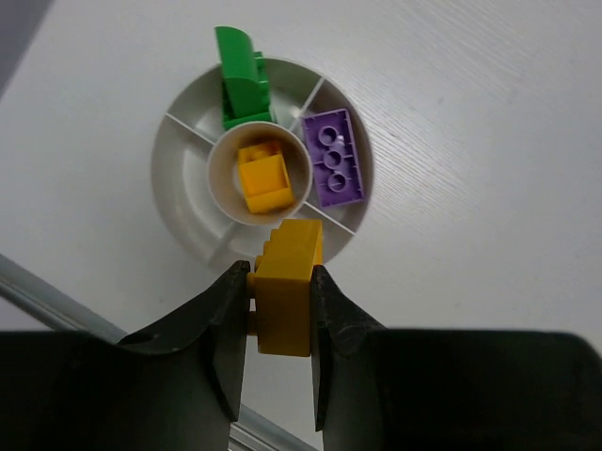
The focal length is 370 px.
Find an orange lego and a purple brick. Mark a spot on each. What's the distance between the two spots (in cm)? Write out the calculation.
Orange lego: at (261, 168), depth ~ 24.7 cm
Purple brick: at (329, 133), depth ~ 25.3 cm
Offset in the image plane ~ 5.2 cm
Depth offset = 25.3 - 24.7 = 0.6 cm
Total distance = sqrt(offset in the image plane**2 + depth offset**2) = sqrt(5.2**2 + 0.6**2) = 5.2 cm
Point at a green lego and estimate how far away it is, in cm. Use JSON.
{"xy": [245, 86], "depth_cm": 20.2}
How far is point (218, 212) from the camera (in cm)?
31.3
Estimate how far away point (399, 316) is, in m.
0.355
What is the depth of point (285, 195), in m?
0.249
